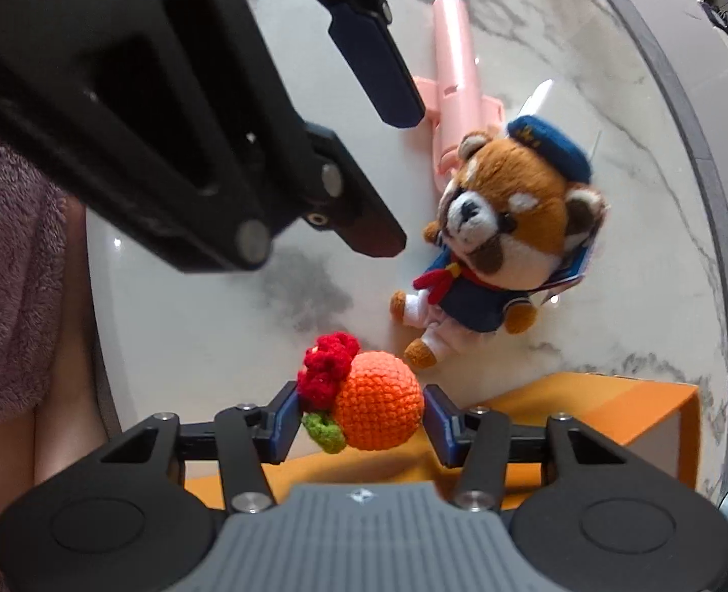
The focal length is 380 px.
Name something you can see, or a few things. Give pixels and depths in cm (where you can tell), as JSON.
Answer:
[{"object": "fuzzy purple sleeve", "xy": [5, 290]}, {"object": "toy", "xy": [502, 240], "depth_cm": 15.6}, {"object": "green leaf", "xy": [326, 432], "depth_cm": 12.5}, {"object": "ball", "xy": [381, 399], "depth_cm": 12.2}, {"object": "tube", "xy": [454, 57], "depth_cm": 22.3}]

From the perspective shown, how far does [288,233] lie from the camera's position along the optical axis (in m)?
0.22

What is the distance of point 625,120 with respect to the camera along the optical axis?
284 mm

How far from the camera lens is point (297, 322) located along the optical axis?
0.719ft

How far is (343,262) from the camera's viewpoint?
0.745 feet

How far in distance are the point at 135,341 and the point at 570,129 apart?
14.41 inches

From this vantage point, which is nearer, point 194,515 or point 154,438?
point 194,515

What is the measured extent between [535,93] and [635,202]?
5.22 inches

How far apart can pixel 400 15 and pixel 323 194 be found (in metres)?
0.29

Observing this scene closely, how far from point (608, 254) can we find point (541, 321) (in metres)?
0.09

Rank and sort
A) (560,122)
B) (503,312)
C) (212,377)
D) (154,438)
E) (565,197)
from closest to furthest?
(154,438) < (565,197) < (503,312) < (212,377) < (560,122)

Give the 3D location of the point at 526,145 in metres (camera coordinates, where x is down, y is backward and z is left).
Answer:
(-0.067, -0.148, -0.072)

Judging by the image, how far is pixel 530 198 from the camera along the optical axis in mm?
144

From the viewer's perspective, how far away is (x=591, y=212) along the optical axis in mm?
137

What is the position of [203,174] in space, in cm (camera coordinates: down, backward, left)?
(-1.9, -5.3, 2.5)

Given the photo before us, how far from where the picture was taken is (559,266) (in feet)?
0.52

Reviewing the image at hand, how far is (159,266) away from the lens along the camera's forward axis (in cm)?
21.1

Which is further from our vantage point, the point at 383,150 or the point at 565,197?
the point at 383,150
